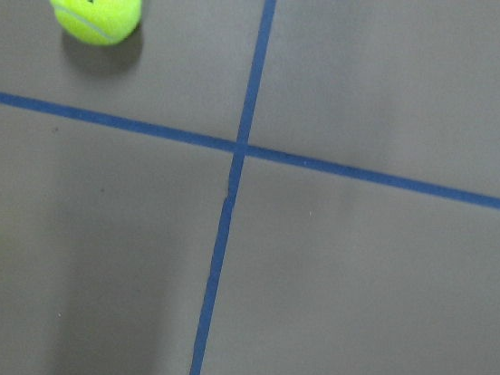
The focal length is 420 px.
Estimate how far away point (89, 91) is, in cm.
36.3
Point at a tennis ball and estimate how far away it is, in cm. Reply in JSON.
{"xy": [96, 22], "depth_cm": 31.5}
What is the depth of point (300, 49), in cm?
37.4
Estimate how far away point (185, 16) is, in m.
0.368
